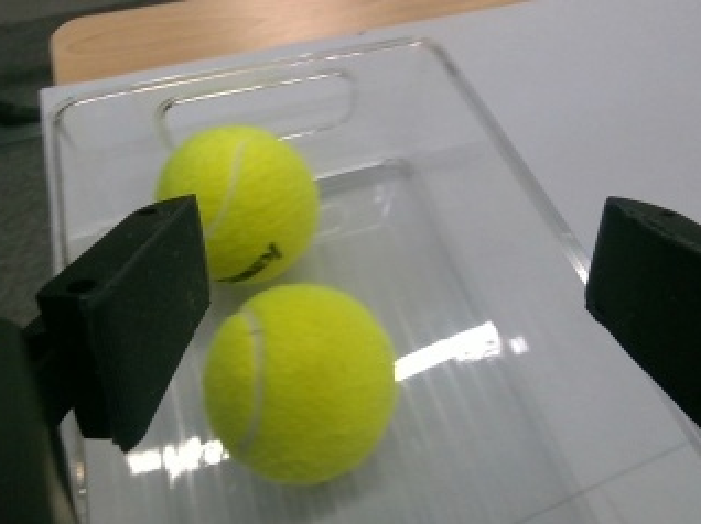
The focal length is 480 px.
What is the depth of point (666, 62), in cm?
33.1
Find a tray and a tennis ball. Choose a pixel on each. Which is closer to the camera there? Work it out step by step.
Tray: pixel (538, 439), depth ≈ 19.8 cm
Tennis ball: pixel (298, 377), depth ≈ 14.2 cm
Compare the depths: 14.2 < 19.8
Closer to the camera: tennis ball
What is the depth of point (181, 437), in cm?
18.7
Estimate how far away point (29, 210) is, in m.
1.032
